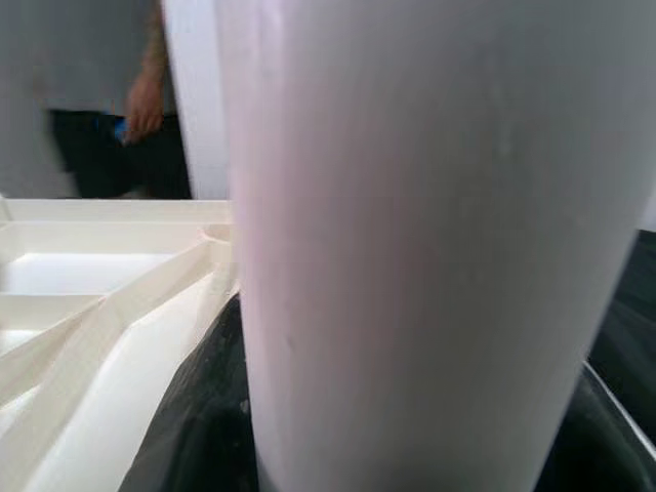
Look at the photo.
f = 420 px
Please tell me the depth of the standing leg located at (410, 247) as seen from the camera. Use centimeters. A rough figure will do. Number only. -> 4
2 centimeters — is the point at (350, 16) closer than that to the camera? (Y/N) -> N.
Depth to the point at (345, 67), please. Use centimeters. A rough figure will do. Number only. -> 4
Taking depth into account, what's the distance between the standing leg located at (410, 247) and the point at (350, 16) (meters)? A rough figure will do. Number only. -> 0.02
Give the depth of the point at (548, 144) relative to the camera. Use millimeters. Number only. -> 38
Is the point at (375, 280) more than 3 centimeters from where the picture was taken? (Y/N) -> Y.
